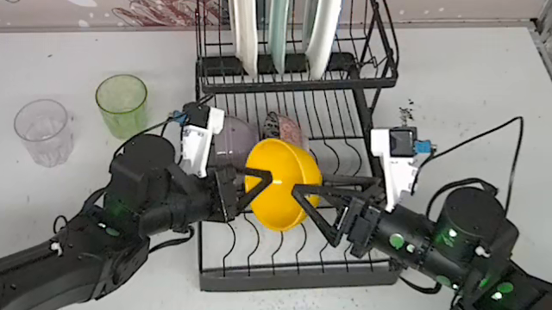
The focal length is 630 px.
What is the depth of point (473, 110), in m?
1.107
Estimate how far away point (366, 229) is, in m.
0.670
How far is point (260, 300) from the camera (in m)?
0.888
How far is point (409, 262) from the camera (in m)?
0.679
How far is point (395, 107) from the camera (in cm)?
111.4
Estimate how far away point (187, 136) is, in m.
0.771
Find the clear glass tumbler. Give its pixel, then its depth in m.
(43, 125), 1.049 m
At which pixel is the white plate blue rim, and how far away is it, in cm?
(325, 10), 77.0 cm
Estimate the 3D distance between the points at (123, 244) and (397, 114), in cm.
61.2
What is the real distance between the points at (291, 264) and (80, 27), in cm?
64.8
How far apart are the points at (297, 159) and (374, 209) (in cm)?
10.9
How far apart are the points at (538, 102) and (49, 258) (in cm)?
91.6
